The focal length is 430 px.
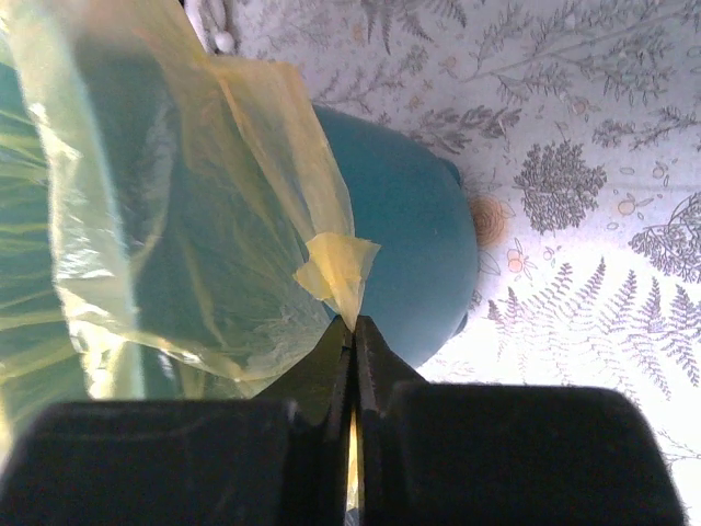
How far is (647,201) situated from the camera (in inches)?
10.16

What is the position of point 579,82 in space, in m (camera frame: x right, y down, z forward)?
(0.150, -0.122, 0.276)

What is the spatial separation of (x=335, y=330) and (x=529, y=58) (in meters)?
0.27

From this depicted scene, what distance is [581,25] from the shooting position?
27.3 cm

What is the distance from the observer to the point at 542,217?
300 mm

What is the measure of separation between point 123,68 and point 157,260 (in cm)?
5.1

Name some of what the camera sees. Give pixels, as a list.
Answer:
- bag (333, 269)
- bin (404, 241)

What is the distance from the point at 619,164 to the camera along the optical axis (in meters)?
0.27

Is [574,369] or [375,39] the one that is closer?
[574,369]

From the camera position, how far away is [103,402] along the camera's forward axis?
35 millimetres

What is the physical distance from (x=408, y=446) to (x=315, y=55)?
1.484 feet

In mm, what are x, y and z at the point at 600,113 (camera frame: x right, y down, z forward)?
(160, -100, 270)

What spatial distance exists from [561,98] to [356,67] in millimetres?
187

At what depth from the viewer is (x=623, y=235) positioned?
10.54 inches

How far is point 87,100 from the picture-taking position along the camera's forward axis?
102 mm

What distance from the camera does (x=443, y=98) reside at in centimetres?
33.6

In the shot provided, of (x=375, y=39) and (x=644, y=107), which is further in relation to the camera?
(x=375, y=39)

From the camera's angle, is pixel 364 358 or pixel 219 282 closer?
pixel 364 358
